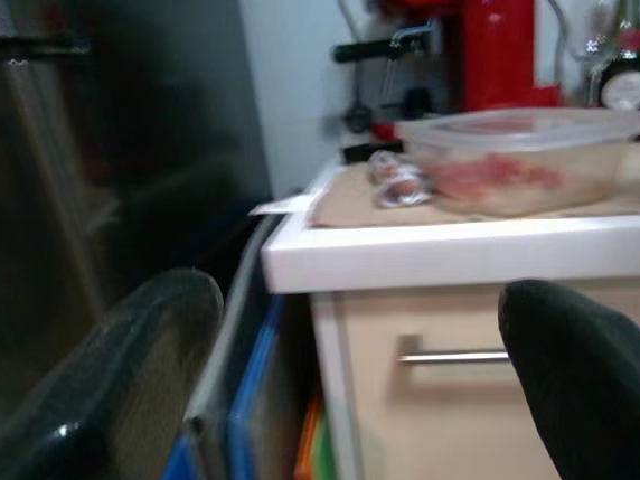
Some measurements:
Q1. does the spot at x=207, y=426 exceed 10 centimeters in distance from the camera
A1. Yes.

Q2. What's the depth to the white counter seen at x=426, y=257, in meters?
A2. 0.304 meters.

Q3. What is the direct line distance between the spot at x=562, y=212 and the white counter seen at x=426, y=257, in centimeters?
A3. 10.2 centimeters.

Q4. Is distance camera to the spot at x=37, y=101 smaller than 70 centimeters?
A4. Yes.

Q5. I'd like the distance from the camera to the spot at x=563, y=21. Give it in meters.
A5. 0.660 meters.

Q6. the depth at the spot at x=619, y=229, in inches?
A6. 11.1 inches.

